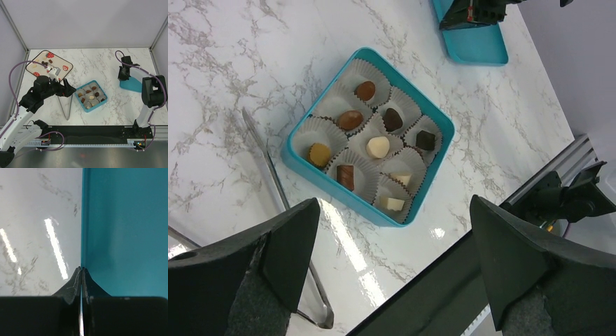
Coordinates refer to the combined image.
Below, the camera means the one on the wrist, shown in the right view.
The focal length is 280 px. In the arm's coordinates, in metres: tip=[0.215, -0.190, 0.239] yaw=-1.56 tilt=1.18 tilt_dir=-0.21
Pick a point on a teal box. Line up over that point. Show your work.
Teal box: pixel (330, 188)
Spot straight below the gripper: (309, 222)
Gap right in the picture ~ 0.014 m
Gap up in the picture ~ 0.039 m
Picture right, in the arm's axes = (cos(yaw), sin(yaw)) = (cos(-1.56), sin(-1.56)) = (0.011, -1.000)
Picture up, in the arm's axes = (-sin(yaw), cos(yaw)) = (1.000, 0.011)
Move = gap right * picture right + gap up * picture up = 0.014 * (0.011, -1.000) + 0.039 * (1.000, 0.011) = (0.039, -0.014) m
Goal = tip + move = (0.215, -0.190) + (0.039, -0.014) = (0.254, -0.204) m
Length of the move = sqrt(0.039**2 + (-0.014)**2) = 0.041 m
Lined up already (within 0.02 m)? 0.041 >= 0.02, so no
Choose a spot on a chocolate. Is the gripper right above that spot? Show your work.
Chocolate: pixel (378, 147)
Spot straight below the gripper: (309, 222)
Gap right in the picture ~ 0.083 m
Gap up in the picture ~ 0.105 m
Picture right, in the arm's axes = (cos(yaw), sin(yaw)) = (cos(-1.56), sin(-1.56)) = (0.011, -1.000)
Picture up, in the arm's axes = (-sin(yaw), cos(yaw)) = (1.000, 0.011)
Move = gap right * picture right + gap up * picture up = 0.083 * (0.011, -1.000) + 0.105 * (1.000, 0.011) = (0.106, -0.082) m
Goal = tip + move = (0.215, -0.190) + (0.106, -0.082) = (0.321, -0.272) m
Length of the move = sqrt(0.106**2 + (-0.082)**2) = 0.134 m
Lined up (within 0.02 m)? 0.134 >= 0.02, so no
